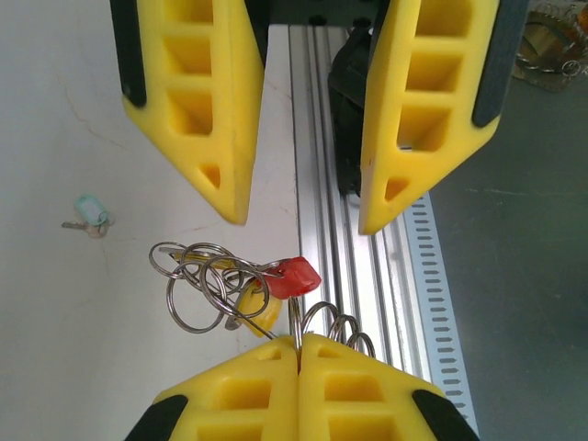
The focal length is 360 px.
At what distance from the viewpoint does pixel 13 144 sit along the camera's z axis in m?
0.456

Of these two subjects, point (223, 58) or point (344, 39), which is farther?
point (344, 39)

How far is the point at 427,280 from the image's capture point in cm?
42.8

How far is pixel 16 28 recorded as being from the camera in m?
0.532

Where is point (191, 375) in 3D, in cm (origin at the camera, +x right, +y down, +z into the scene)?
(-10.5, 15.9, 36.8)

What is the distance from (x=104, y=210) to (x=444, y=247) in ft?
1.361

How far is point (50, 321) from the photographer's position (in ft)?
1.239

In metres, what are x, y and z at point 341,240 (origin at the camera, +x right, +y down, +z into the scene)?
(0.057, 0.025, 0.441)

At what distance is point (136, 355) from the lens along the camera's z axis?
0.371 metres

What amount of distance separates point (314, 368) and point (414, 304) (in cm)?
37.5

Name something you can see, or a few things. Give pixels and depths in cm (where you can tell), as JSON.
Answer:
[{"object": "teal-headed key", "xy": [88, 211], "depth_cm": 42.6}, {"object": "keyring", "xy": [296, 323]}, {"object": "yellow-headed key", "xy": [267, 318]}, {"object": "aluminium rail", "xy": [322, 138], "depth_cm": 49.8}, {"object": "red-headed key", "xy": [296, 277]}]

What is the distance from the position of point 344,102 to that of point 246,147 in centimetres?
37.3

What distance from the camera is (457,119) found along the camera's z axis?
0.261 feet

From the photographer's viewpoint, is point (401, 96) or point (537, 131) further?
point (537, 131)

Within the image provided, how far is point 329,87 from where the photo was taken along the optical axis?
53.2 cm

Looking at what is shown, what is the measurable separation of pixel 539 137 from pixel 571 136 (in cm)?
5.2

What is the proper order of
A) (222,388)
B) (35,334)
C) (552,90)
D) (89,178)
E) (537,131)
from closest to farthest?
(222,388) → (35,334) → (89,178) → (537,131) → (552,90)

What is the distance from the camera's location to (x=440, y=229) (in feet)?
1.496
